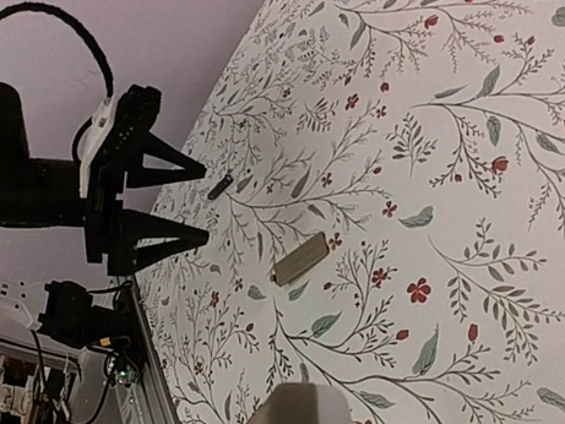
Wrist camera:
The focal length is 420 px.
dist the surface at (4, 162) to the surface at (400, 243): 28.5 cm.
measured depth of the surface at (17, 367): 122.0 cm.
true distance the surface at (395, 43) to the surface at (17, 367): 153.2 cm.
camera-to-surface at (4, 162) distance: 25.2 cm.
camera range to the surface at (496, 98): 24.8 cm.
